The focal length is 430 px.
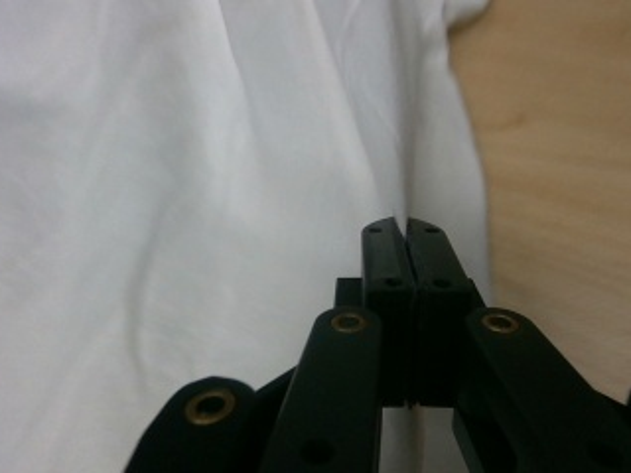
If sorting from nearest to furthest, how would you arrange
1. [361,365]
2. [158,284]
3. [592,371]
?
1. [361,365]
2. [592,371]
3. [158,284]

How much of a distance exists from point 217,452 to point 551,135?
16.7cm

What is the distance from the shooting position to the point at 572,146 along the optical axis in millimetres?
158

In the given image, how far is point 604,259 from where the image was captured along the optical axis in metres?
0.14

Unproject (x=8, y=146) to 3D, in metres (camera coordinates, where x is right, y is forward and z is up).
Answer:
(-0.147, 0.220, 0.043)

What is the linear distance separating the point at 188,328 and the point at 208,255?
28 mm

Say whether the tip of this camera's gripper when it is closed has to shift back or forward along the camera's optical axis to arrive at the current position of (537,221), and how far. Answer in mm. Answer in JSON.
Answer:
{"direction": "forward", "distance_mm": 36}

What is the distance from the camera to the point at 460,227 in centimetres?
14.7

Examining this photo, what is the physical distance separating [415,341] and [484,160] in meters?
0.11

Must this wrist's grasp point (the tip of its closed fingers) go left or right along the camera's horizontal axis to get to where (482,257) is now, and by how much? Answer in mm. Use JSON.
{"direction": "right", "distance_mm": 38}

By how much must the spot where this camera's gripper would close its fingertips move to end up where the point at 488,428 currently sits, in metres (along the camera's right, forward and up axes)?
(0.008, -0.044, -0.023)

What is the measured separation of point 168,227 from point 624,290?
0.17 m

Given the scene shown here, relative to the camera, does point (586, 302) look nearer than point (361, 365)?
No

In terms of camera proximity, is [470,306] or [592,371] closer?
[470,306]

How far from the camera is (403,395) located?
0.272ft

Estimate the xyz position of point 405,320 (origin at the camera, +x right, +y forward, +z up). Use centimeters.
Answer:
(1.7, 7.8, -1.6)

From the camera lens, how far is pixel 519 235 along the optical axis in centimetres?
14.6

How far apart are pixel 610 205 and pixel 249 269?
13.3cm

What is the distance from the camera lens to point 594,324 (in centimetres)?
12.8

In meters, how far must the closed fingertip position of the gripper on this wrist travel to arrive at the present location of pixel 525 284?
0.06

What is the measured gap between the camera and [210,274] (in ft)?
0.54

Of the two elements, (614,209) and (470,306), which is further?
(614,209)

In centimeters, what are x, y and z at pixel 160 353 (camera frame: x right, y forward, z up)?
(-5.4, 15.7, -4.2)

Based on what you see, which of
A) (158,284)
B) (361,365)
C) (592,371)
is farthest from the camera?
(158,284)

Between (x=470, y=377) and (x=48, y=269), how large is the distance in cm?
17.6

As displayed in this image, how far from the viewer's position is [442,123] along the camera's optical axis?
0.17 meters

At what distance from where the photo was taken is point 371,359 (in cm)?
6.3
